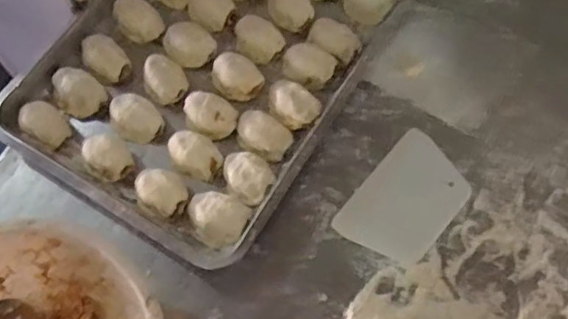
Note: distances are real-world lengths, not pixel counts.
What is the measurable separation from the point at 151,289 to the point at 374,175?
0.27 meters

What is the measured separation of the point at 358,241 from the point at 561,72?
31.3 centimetres

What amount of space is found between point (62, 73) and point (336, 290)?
0.39 meters

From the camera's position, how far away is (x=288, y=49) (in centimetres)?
67.3

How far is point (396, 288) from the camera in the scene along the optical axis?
22.86 inches

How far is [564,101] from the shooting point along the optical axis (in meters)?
0.65

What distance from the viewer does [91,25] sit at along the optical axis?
0.70 meters

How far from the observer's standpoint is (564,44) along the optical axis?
67.3cm

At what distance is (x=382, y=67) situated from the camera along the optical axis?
677 mm

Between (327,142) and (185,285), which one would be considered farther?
(327,142)

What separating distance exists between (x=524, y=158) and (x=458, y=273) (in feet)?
0.50

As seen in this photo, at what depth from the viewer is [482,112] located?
65.4 centimetres

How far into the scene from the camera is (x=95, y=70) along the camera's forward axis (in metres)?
0.67

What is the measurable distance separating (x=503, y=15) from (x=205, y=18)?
37.0 centimetres

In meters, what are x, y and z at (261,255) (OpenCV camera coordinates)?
(-0.024, 0.101, 0.598)

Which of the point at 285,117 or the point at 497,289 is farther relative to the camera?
the point at 285,117

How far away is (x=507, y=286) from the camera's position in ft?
1.90

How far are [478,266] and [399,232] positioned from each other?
0.284 ft

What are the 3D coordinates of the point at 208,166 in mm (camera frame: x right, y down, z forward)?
(-82, 8, 615)

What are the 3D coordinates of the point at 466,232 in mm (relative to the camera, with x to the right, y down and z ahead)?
(194, 78, 602)
